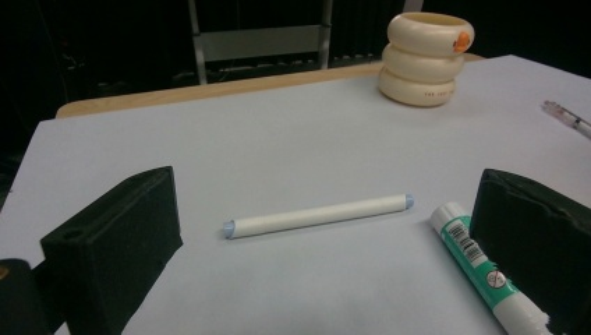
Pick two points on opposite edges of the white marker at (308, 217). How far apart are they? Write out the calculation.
Real size ≈ 14.9 cm
Edges: (223, 231), (413, 202)
Apparent size = √((413 − 223)² + (231 − 202)²) = 192 px
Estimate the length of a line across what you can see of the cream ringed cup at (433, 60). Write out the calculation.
Real size ≈ 9.7 cm
Edges: (384, 50), (461, 67)
Apparent size = √((461 − 384)² + (67 − 50)²) = 79 px
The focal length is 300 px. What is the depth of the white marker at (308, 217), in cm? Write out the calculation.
Distance from the camera = focal length × real size ÷ apparent size = 300 × 14.9 ÷ 192 = 23.3 cm
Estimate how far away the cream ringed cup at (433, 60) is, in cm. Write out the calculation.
Distance from the camera = focal length × real size ÷ apparent size = 300 × 9.7 ÷ 79 = 36.8 cm
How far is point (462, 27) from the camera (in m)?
0.349
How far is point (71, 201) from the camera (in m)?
0.239
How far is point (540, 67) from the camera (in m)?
0.559
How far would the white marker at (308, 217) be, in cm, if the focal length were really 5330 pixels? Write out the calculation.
Distance from the camera = focal length × real size ÷ apparent size = 5330 × 14.9 ÷ 192 = 413.6 cm
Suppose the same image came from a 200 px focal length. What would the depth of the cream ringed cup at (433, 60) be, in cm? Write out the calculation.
Distance from the camera = focal length × real size ÷ apparent size = 200 × 9.7 ÷ 79 = 24.6 cm
